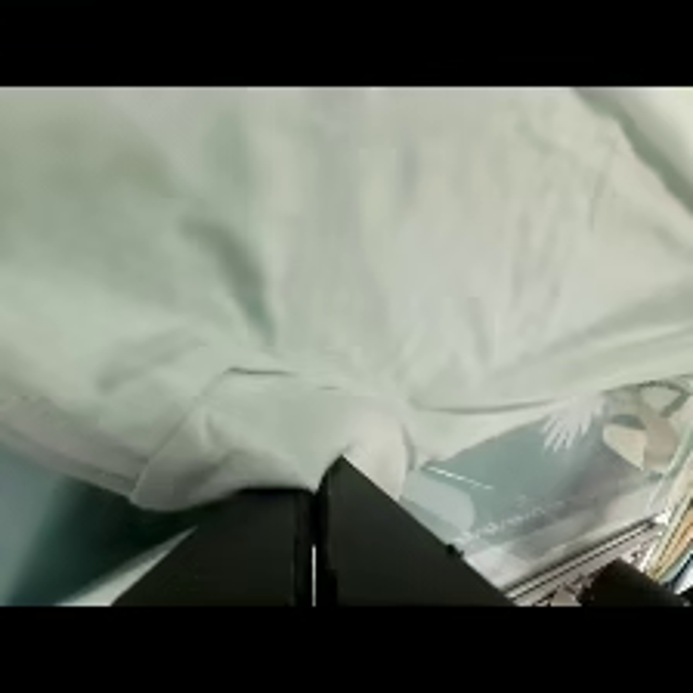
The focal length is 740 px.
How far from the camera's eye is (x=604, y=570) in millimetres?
666
